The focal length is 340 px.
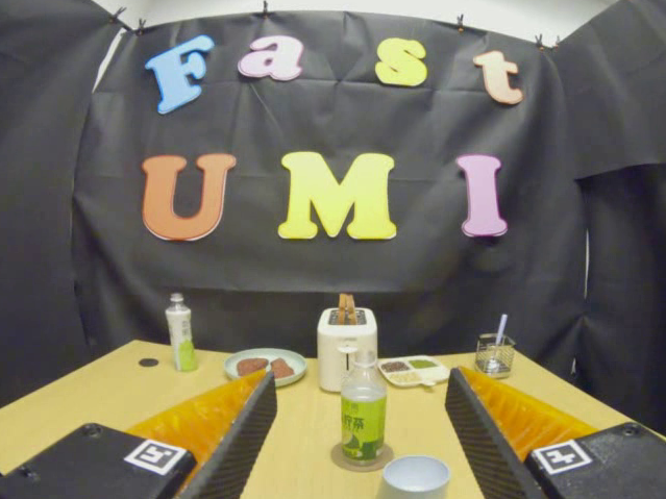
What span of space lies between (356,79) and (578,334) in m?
1.336

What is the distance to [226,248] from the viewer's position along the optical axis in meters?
0.934

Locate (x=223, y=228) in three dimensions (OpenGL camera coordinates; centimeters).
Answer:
(-31.9, 6.8, -93.9)

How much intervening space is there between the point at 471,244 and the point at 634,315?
626mm

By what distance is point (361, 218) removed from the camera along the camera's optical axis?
3.184 ft

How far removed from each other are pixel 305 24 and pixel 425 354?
1422 mm

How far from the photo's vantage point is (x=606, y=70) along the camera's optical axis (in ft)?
2.330

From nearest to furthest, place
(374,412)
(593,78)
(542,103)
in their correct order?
(374,412) → (593,78) → (542,103)

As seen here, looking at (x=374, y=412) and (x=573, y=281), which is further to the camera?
(x=573, y=281)

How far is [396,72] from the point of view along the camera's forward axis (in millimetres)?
1017

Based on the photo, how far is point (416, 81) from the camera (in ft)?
3.337

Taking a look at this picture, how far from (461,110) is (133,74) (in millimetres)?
1225

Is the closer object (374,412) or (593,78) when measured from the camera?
(374,412)

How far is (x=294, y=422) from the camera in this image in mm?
519

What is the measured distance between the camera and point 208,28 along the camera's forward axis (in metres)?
0.973

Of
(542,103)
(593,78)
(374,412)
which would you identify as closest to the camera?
(374,412)

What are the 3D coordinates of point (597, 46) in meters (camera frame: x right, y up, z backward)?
(0.962, 0.884, -0.706)

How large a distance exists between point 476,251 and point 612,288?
20.50 inches

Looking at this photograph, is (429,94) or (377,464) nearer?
(377,464)

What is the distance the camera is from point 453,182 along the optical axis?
0.983m

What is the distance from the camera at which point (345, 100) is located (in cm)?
100.8

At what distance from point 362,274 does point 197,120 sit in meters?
0.772

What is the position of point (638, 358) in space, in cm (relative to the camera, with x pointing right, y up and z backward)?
(93.0, -40.5, -65.0)
